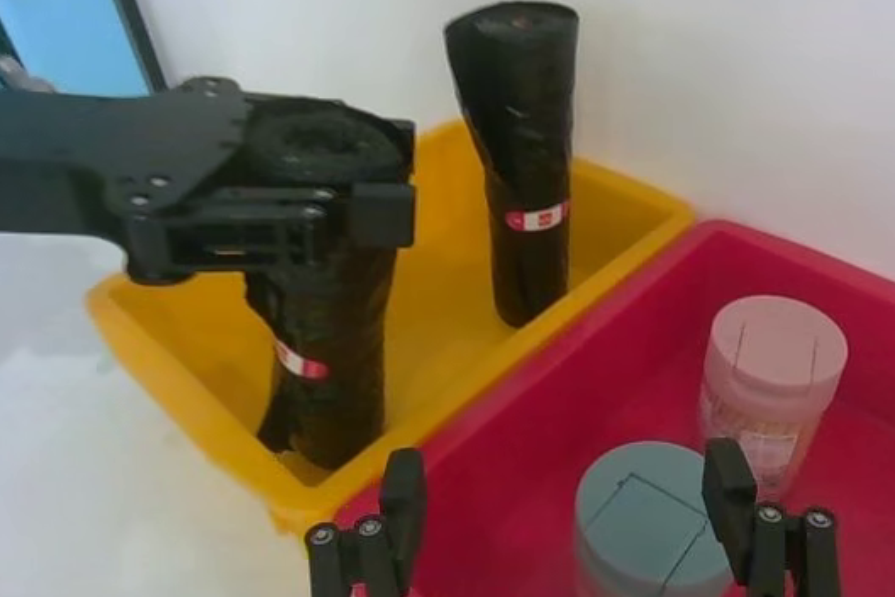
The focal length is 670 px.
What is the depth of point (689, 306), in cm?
32.4
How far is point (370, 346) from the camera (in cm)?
25.3
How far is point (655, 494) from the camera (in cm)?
19.1
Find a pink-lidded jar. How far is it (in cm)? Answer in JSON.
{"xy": [778, 353], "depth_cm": 23.4}
